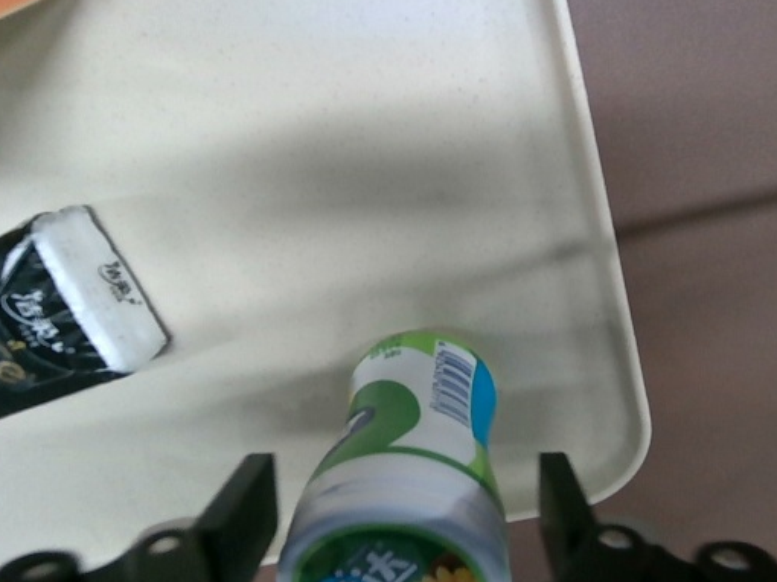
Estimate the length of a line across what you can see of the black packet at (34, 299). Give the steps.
Physical span ~ 5.4 cm
Edges: (11, 232), (67, 395)
Apparent span = sqrt((67 - 11)**2 + (395 - 232)**2) = 172 px
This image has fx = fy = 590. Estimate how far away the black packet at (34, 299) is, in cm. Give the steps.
Depth = focal length * physical span / apparent span = 590 * 5.4 / 172 = 18.5 cm
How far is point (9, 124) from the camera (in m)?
0.179
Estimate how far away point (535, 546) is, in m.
0.236
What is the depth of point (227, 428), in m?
0.219
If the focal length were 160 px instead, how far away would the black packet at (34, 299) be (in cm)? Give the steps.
Depth = focal length * physical span / apparent span = 160 * 5.4 / 172 = 5.0 cm
